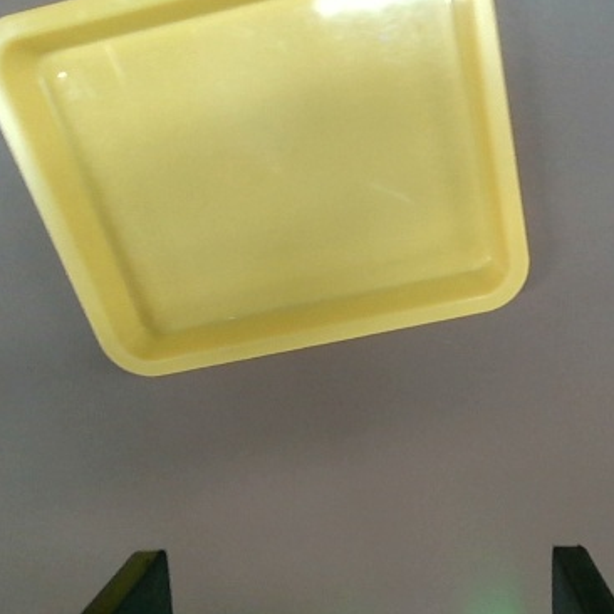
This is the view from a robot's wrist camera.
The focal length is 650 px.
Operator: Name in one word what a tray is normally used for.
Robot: Carrying
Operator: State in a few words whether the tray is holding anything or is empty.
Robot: It is empty.
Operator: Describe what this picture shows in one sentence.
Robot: A shallow yellow tray with rounded corners lies on a plain grey surface, with the dark tips of a gripper visible at the bottom edge.
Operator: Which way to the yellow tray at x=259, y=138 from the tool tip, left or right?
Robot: left
